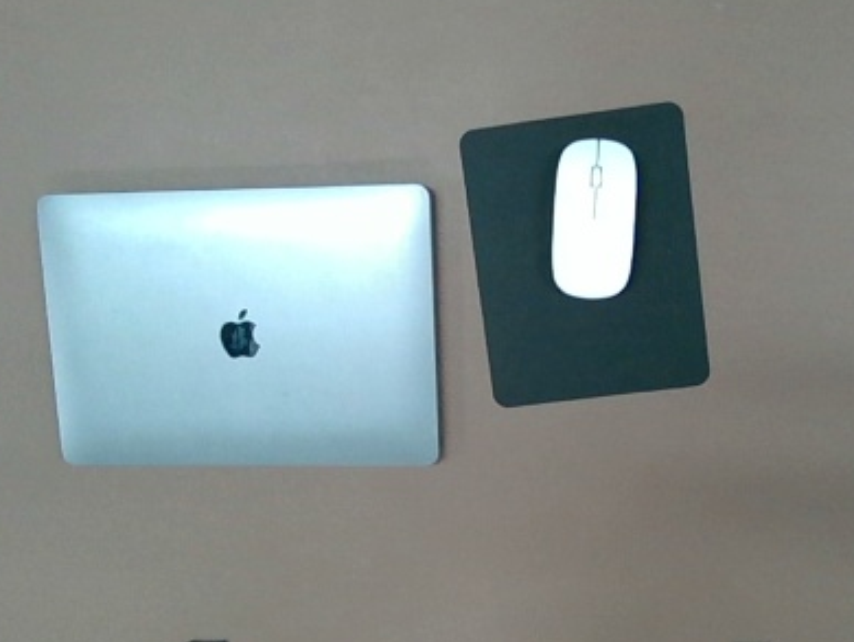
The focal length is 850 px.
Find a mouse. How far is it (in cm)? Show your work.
Location: (598, 182)
Edges: (594, 139), (594, 299)
Apparent size = 299 - 139 = 160 px
Real size ≈ 11.4 cm
Distance from the camera = focal length · real size / apparent size = 850 · 11.4 / 160 = 60.6 cm
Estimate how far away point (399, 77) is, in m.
0.62
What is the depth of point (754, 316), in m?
0.63
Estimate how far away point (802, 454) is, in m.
0.64
